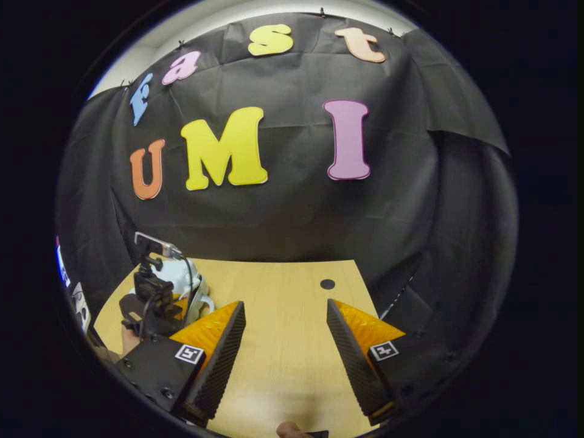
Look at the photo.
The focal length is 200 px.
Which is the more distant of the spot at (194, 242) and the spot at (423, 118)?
the spot at (194, 242)

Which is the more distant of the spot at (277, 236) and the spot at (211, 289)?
the spot at (277, 236)

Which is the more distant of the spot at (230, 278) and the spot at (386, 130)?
the spot at (230, 278)

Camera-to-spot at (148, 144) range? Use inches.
26.9 inches

